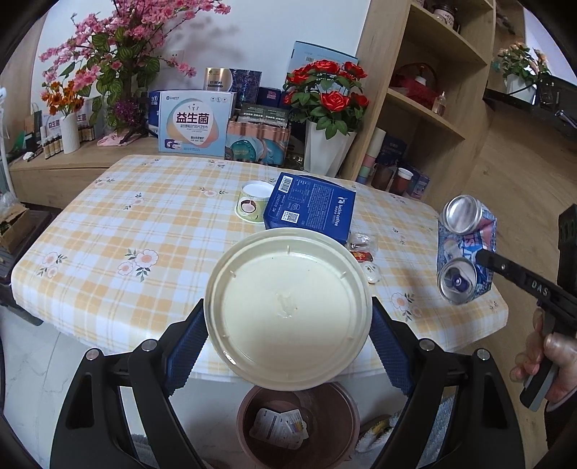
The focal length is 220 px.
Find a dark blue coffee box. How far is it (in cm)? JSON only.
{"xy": [310, 207], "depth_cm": 39.2}
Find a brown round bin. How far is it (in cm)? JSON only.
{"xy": [325, 415], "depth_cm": 46.0}
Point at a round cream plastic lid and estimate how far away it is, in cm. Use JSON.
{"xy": [289, 310], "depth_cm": 11.8}
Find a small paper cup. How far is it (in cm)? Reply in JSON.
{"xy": [252, 202], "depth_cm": 40.1}
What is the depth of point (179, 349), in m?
0.071
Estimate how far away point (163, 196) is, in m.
0.426
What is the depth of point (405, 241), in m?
0.507
